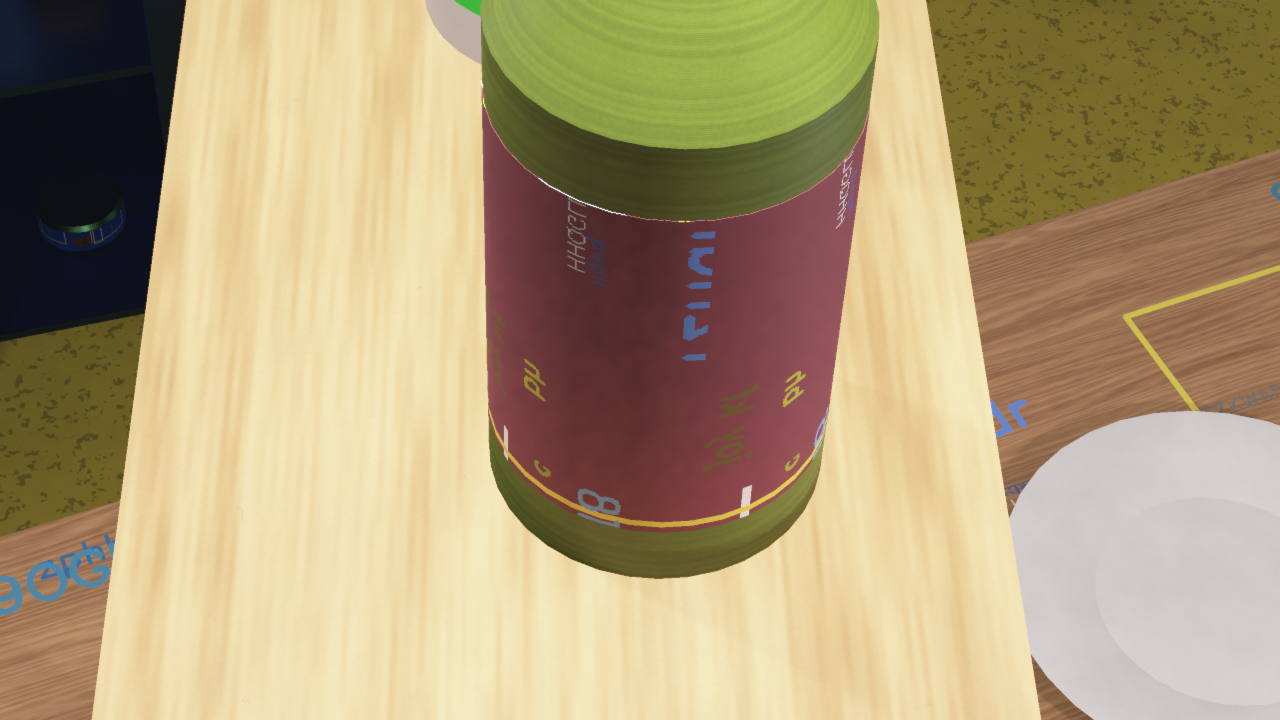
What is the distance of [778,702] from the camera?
0.482 metres

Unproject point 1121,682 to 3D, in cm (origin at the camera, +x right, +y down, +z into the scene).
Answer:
(20.6, 13.8, 109.0)

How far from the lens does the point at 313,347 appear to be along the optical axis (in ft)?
1.764

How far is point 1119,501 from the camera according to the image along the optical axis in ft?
3.802

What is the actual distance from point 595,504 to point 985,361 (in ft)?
2.484

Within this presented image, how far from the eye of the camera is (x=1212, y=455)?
3.852 ft

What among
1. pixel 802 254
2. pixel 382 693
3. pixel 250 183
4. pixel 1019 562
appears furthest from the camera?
pixel 1019 562

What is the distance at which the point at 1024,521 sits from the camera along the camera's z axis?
1.141 meters

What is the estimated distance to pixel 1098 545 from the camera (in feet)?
3.756

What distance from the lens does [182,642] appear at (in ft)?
1.597

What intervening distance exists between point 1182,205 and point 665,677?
0.868m

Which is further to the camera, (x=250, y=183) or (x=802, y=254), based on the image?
(x=250, y=183)

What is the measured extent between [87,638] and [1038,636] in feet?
1.346

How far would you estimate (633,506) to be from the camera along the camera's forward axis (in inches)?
19.04

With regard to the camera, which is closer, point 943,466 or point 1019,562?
point 943,466

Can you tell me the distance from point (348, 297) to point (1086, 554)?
65.5 centimetres

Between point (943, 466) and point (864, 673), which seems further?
point (943, 466)

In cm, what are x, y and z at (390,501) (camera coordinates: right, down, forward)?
(-5.0, 2.8, 51.1)

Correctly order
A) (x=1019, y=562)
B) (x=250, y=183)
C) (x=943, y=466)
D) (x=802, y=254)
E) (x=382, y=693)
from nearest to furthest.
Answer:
1. (x=802, y=254)
2. (x=382, y=693)
3. (x=943, y=466)
4. (x=250, y=183)
5. (x=1019, y=562)

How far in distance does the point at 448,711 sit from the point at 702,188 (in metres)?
0.120

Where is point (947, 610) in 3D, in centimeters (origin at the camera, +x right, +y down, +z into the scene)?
(6.0, 4.9, 49.8)

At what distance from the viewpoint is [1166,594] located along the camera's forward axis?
1129 millimetres

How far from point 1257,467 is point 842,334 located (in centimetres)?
67.3
